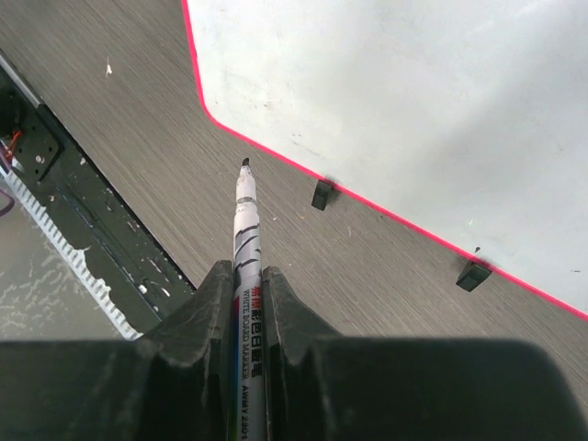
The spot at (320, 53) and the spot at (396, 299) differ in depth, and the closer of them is the spot at (320, 53).
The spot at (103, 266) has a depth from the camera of 48.8cm.
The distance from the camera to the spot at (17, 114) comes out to 48.8cm.
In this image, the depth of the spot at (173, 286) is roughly 46.0cm.
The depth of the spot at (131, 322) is 48.4cm.
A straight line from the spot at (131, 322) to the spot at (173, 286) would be 8.4cm long.
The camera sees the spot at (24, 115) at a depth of 49.1cm.
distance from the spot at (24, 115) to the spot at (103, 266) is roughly 22.8cm
